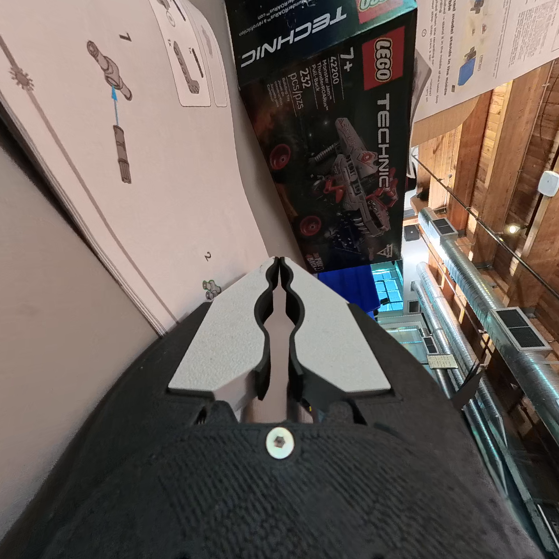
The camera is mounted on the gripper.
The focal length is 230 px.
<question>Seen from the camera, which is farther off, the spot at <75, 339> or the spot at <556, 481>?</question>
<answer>I think the spot at <556, 481>.</answer>
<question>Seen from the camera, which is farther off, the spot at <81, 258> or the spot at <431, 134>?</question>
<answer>I think the spot at <431, 134>.</answer>
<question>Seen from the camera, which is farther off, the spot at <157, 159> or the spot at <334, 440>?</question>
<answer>I think the spot at <157, 159>.</answer>
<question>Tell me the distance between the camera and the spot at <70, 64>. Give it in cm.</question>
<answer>Depth: 6.2 cm.</answer>
